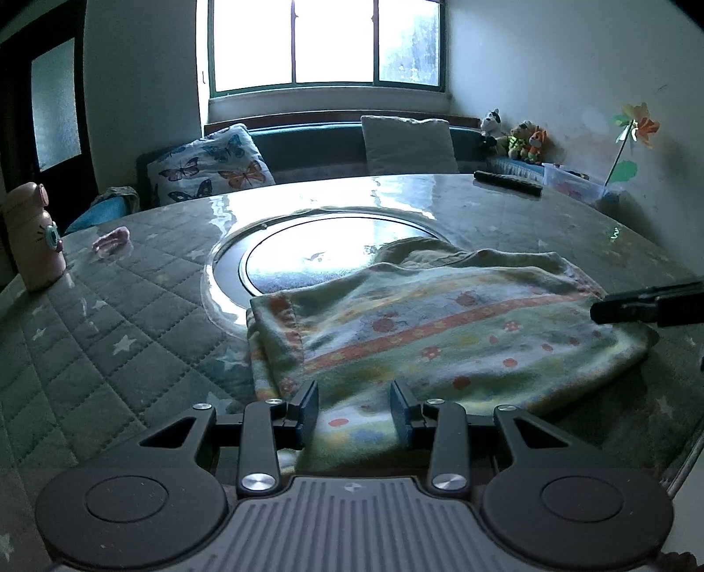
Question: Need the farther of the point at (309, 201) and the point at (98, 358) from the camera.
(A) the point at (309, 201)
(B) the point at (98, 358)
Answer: A

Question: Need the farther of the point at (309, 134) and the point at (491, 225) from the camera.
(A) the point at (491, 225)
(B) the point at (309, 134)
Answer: B

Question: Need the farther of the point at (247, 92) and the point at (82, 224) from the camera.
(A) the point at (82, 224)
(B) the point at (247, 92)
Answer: B

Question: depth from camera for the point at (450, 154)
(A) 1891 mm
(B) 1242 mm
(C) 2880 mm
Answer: A

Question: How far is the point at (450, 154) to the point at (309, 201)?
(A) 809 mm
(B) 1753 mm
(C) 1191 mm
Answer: B

